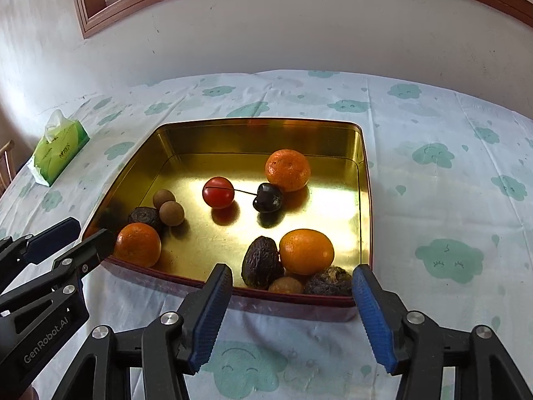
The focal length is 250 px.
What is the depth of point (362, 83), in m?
0.404
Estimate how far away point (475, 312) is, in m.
0.151
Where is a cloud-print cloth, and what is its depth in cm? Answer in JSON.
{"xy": [486, 226], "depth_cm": 20.1}
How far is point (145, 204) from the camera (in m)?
0.248
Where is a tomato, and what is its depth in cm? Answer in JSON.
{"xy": [217, 190], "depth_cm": 22.2}
